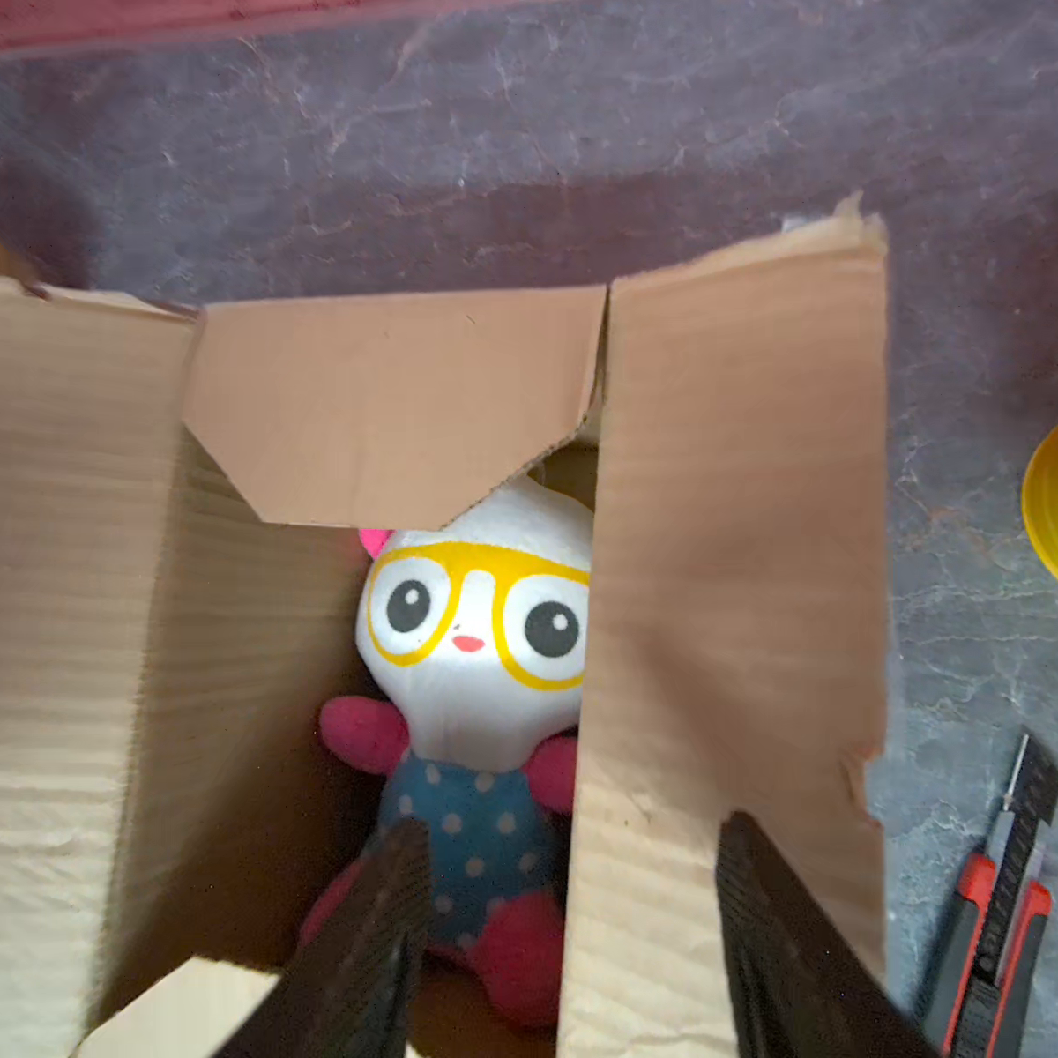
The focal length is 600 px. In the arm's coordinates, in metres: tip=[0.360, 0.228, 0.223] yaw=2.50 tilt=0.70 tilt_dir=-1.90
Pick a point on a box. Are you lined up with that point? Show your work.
Box: at (114, 817)
Going straight down, the gripper lands at: (606, 789)
Error right in the image: about -0.142 m
Error up in the image: about -0.014 m
Image right, in the arm's axes = (cos(yaw), sin(yaw)) = (cos(2.50), sin(2.50)) = (-0.801, 0.598)
Image up, in the arm's axes = (-sin(yaw), cos(yaw)) = (-0.598, -0.801)
Move = error right * image right + error up * image up = -0.142 * (-0.801, 0.598) + (-0.014) * (-0.598, -0.801) = (0.122, -0.074) m
Target = tip + move = (0.360, 0.228) + (0.122, -0.074) = (0.482, 0.154) m
Distance to move = sqrt(0.122^2 + (-0.074)^2) = 0.143 m
Lined up (within 0.02 m)? 0.143 >= 0.02, so no
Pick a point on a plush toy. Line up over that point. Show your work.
Plush toy: at (473, 607)
Going straight down, the gripper lands at: (606, 789)
Error right in the image: about -0.065 m
Error up in the image: about 0.043 m
Image right, in the arm's axes = (cos(yaw), sin(yaw)) = (cos(2.50), sin(2.50)) = (-0.801, 0.598)
Image up, in the arm's axes = (-sin(yaw), cos(yaw)) = (-0.598, -0.801)
Move = error right * image right + error up * image up = -0.065 * (-0.801, 0.598) + 0.043 * (-0.598, -0.801) = (0.026, -0.073) m
Target = tip + move = (0.360, 0.228) + (0.026, -0.073) = (0.386, 0.155) m
Distance to move = sqrt(0.026^2 + (-0.073)^2) = 0.077 m
Lined up already (within 0.02 m)? 0.077 >= 0.02, so no
